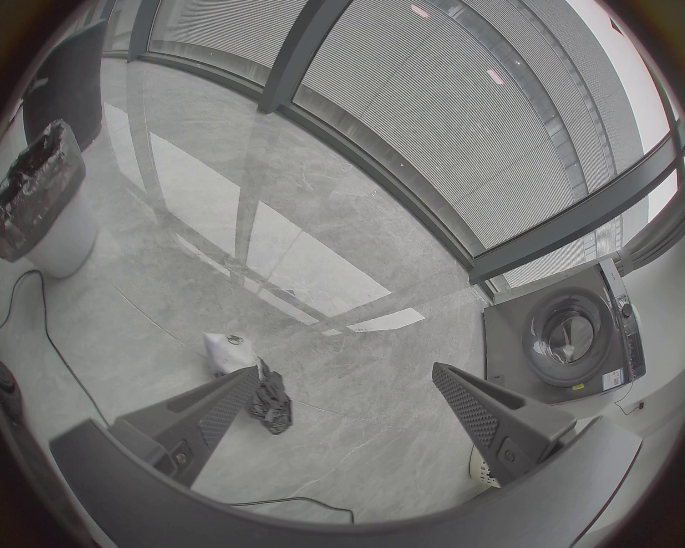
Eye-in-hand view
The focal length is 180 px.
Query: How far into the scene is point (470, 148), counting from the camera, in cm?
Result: 61.6
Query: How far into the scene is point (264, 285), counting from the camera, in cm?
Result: 37.8
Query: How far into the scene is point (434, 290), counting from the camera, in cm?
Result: 71.9
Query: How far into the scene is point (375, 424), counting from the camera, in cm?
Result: 37.9
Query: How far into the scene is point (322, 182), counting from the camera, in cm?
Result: 60.2
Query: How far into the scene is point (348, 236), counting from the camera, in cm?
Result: 56.7
